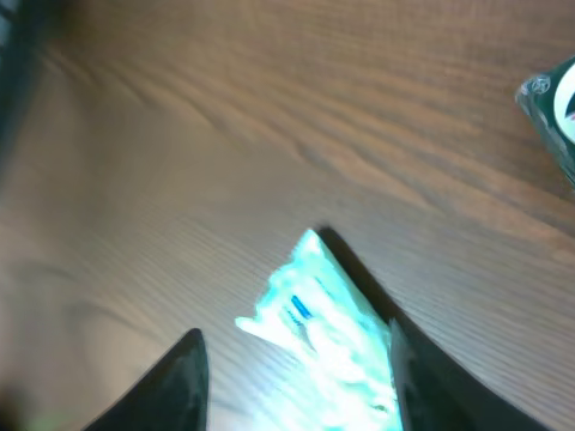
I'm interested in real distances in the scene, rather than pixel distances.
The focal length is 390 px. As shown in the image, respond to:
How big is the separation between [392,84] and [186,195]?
0.590 ft

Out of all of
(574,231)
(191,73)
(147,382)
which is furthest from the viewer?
(191,73)

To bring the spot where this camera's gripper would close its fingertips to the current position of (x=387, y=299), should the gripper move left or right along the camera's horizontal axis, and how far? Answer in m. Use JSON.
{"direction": "right", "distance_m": 0.062}

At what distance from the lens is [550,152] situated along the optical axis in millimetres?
205

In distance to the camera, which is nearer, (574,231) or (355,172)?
(574,231)

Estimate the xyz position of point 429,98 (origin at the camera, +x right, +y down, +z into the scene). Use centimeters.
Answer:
(8.7, -7.1, 23.6)

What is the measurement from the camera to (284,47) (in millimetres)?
287

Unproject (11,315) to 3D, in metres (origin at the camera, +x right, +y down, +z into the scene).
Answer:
(-0.305, 0.110, 0.426)

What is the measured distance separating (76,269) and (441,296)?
335 millimetres

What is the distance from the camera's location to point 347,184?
0.840 ft

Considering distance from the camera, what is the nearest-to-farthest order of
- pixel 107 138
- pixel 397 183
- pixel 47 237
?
pixel 397 183 → pixel 107 138 → pixel 47 237

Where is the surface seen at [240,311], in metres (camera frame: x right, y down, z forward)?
(-0.035, 0.071, 0.288)

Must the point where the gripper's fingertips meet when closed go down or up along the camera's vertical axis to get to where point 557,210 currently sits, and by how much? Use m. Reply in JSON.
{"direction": "up", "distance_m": 0.037}

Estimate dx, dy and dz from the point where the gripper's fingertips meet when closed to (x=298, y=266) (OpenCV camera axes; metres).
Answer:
(0.007, -0.003, 0.148)

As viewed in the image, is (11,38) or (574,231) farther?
(11,38)

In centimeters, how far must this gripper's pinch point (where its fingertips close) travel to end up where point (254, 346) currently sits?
19.6

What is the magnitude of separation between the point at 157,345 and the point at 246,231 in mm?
128

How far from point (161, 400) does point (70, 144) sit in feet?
1.330

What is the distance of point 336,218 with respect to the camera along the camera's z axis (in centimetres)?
25.8

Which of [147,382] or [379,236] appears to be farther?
[379,236]

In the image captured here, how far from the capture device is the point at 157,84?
344 mm

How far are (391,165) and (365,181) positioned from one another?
0.018 m

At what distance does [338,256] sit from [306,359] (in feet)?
0.221

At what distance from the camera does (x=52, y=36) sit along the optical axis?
42.1cm

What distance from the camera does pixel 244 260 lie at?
0.289m

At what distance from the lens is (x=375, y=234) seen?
9.66 inches

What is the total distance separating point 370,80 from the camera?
0.254m
